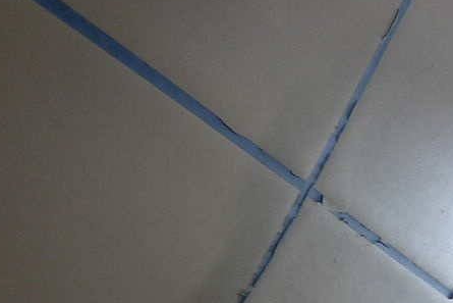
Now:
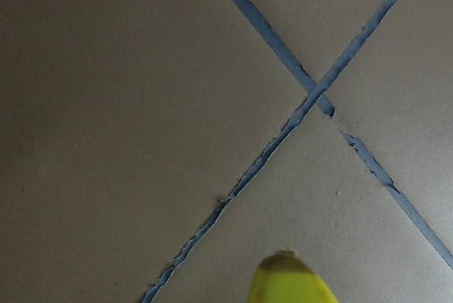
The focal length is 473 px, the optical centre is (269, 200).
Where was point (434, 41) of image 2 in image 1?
[395, 118]
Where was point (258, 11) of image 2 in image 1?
[249, 140]
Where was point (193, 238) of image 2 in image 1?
out of view
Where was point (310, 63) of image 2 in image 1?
[298, 166]
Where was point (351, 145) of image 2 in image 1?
[341, 219]
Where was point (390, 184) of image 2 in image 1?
[378, 240]
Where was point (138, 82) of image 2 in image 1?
[164, 222]
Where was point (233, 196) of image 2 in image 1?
[252, 287]
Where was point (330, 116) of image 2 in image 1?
[320, 202]
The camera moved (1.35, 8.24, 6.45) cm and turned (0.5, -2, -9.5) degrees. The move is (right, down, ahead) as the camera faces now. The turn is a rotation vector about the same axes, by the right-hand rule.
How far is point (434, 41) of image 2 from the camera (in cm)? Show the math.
Match in image 1: (395, 118)
Lens distortion: small
Corrected for the turn = (395, 118) rotated by (-0.5, 2, 9.5) degrees = (424, 145)
Shift in y = 145 - 41 = 104 px
Pixels from centre = 145 - 200 = -55 px
Depth = (focal length * move down - pixels from centre * move ahead) / shift = (473 * 8.24 - (-55) * 6.45) / 104 = (3897.52 - (-354.75)) / 104 = 4252.27 / 104 = 40.9 cm
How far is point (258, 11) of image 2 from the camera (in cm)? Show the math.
Match in image 1: (249, 140)
Lens distortion: small
Corrected for the turn = (249, 140) rotated by (-0.5, 2, 9.5) degrees = (275, 143)
Shift in y = 143 - 11 = 132 px
Pixels from centre = 143 - 200 = -57 px
Depth = (focal length * move down - pixels from centre * move ahead) / shift = (473 * 8.24 - (-57) * 6.45) / 132 = (3897.52 - (-367.65)) / 132 = 4265.17 / 132 = 32.3 cm
